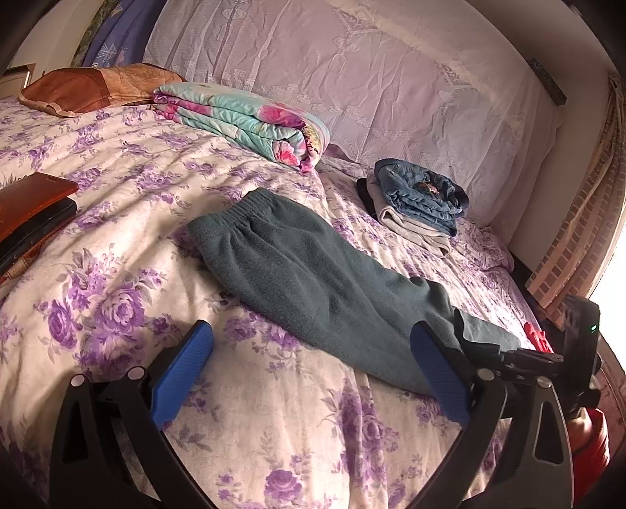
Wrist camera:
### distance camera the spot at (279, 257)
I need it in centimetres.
The camera is separated from the spot at (279, 257) by 16.1 centimeters.

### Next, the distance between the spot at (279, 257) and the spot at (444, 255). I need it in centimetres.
Straight-line distance, the spot at (279, 257) to the spot at (444, 255): 56.2 centimeters.

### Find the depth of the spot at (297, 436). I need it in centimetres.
In camera coordinates, the spot at (297, 436) has a depth of 8.2 centimeters.

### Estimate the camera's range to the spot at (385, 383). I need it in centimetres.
The picture puts the spot at (385, 383) at a depth of 14.8 centimeters.

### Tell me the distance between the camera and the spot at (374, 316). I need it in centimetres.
The spot at (374, 316) has a depth from the camera of 20.1 centimeters.

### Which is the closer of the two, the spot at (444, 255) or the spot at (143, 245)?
Of the spot at (444, 255) and the spot at (143, 245), nearest the camera position is the spot at (143, 245).

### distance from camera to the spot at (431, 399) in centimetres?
Judging by eye, the spot at (431, 399) is 15.2 centimeters from the camera.

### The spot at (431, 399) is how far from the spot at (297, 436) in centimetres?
The estimated distance from the spot at (431, 399) to the spot at (297, 436) is 13.1 centimeters.

